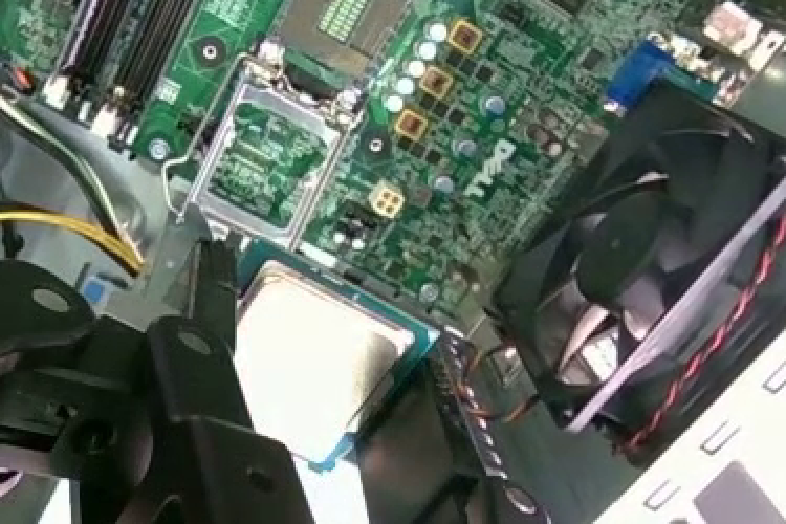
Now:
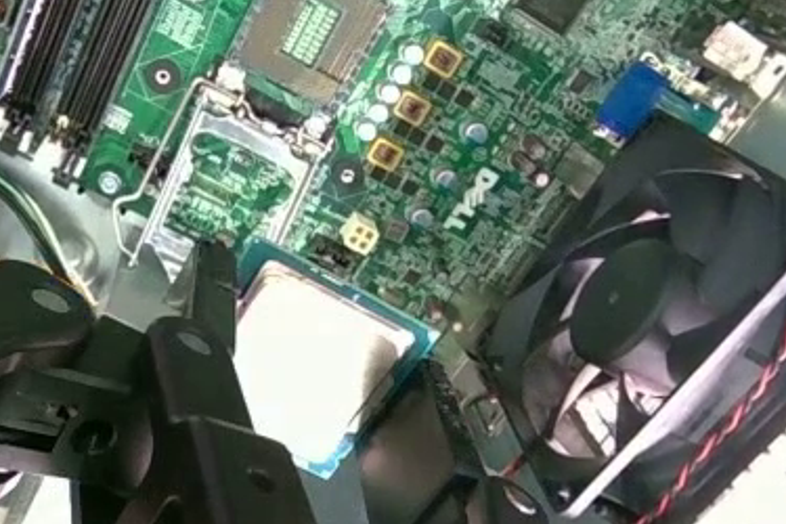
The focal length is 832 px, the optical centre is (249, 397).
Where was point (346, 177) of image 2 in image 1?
[375, 146]
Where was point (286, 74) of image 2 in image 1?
[321, 50]
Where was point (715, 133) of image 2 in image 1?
[714, 102]
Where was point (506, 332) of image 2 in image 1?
[520, 282]
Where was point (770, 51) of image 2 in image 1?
[765, 28]
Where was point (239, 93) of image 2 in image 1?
[279, 67]
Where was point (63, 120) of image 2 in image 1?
[120, 90]
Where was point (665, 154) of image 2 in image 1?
[665, 117]
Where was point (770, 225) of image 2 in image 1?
[752, 170]
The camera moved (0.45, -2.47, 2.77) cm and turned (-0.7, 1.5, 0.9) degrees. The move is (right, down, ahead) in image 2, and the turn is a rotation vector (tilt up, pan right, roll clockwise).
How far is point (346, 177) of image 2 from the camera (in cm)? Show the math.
In image 1: (375, 146)
Lens distortion: small
With the camera's turn undone = (375, 146) rotated by (0.7, -1.5, -0.9) degrees = (349, 134)
Shift in y = 134 - 177 = -43 px
Pixels from centre = 134 - 397 = -263 px
Depth = (focal length * move down - pixels from centre * move ahead) / shift = (832 * (-2.47) - (-263) * 2.77) / (-43) = (-2055.04 - (-728.51)) / (-43) = -1326.53 / (-43) = 30.8 cm
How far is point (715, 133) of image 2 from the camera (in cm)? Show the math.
In image 1: (714, 102)
Lens distortion: small
With the camera's turn undone = (714, 102) rotated by (0.7, -1.5, -0.9) degrees = (683, 88)
Shift in y = 88 - 133 = -45 px
Pixels from centre = 88 - 397 = -309 px
Depth = (focal length * move down - pixels from centre * move ahead) / shift = (832 * (-2.47) - (-309) * 2.77) / (-45) = (-2055.04 - (-855.93)) / (-45) = -1199.11 / (-45) = 26.6 cm
